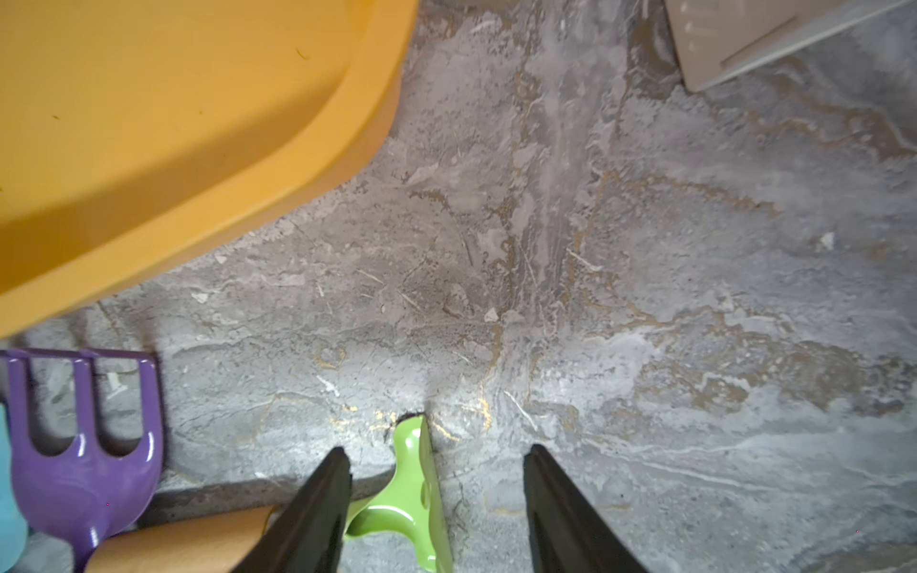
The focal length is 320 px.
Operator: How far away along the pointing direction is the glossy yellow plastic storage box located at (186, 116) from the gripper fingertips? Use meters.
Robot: 0.084 m ahead.
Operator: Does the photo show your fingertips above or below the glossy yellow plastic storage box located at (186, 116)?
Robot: In the photo, the fingertips are below the glossy yellow plastic storage box located at (186, 116).
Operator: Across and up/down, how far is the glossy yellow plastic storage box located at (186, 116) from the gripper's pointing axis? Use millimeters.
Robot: It's 106 mm left and 86 mm up in the gripper's frame.
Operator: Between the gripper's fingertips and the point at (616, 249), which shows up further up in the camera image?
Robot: In the camera image, the point at (616, 249) appears further up.
